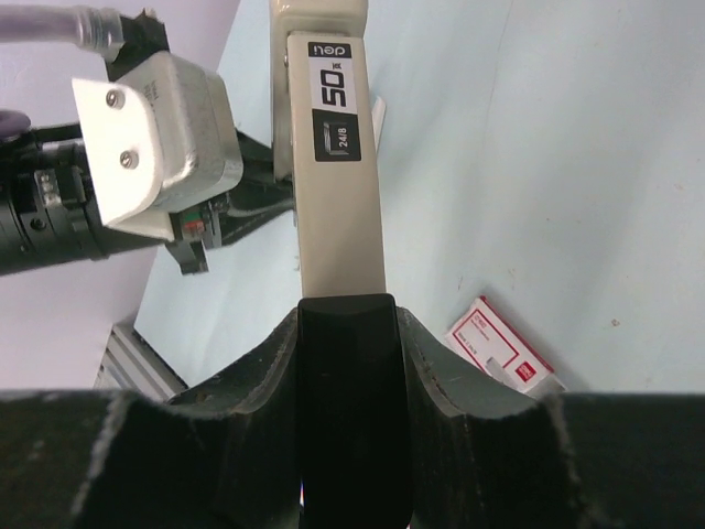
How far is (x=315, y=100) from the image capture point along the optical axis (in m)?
0.131

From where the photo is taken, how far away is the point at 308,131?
12.7 cm

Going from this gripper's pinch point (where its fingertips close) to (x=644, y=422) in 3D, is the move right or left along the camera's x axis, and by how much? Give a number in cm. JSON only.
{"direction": "right", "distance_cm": 2.3}

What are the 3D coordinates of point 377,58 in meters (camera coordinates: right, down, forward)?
(0.019, -0.202, 0.416)

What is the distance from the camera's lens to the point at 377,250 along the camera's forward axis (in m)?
0.130

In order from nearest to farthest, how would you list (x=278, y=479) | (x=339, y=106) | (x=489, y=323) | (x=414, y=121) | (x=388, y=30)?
(x=278, y=479) < (x=339, y=106) < (x=489, y=323) < (x=414, y=121) < (x=388, y=30)

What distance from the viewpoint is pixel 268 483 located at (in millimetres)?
80

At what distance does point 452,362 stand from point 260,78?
0.532 meters

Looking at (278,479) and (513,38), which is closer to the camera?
(278,479)

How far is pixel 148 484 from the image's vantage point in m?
0.042

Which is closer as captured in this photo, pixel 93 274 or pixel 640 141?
pixel 640 141

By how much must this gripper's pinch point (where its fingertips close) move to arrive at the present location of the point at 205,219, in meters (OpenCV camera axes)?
(-0.071, -0.040, 0.056)

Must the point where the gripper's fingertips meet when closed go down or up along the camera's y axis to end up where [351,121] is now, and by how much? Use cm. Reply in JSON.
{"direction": "up", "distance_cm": 6.2}

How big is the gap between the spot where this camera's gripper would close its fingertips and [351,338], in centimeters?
3.2

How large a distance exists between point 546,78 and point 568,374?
0.205 m

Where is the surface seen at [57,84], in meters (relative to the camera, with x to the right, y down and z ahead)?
(-0.370, -0.226, 0.526)

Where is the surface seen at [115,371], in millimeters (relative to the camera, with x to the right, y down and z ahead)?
(-365, 157, 643)

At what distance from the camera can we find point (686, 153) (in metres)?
0.246

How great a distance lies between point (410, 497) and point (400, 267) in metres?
0.262

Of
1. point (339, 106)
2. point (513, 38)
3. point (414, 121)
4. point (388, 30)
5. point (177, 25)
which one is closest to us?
point (339, 106)

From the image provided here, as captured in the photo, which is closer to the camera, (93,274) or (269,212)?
(269,212)

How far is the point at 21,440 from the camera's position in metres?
0.032

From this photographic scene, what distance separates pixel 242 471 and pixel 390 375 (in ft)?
0.188

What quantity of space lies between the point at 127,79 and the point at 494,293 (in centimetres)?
25.1

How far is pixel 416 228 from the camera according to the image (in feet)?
1.161

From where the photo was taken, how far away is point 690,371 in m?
0.228

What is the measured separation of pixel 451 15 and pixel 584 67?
0.135m
